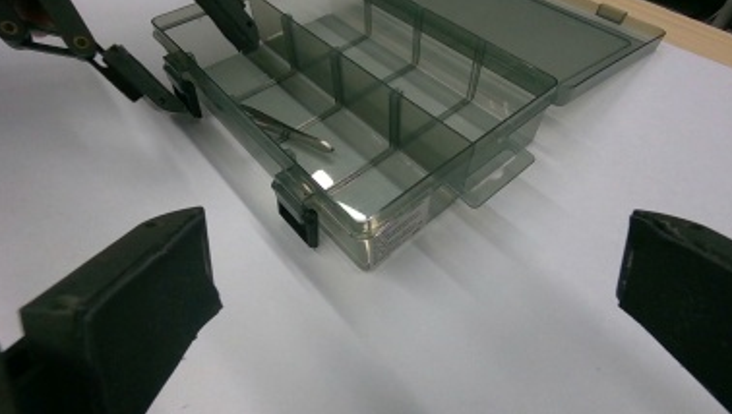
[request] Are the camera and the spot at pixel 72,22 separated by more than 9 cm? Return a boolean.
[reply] true
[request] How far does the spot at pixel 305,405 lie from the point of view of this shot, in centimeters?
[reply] 15.9 cm
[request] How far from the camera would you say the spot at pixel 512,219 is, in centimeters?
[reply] 20.5 cm
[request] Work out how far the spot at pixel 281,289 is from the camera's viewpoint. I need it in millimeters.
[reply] 187 mm
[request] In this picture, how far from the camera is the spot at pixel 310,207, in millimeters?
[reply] 177 mm
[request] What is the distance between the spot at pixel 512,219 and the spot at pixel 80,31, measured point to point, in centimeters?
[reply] 20.9 cm
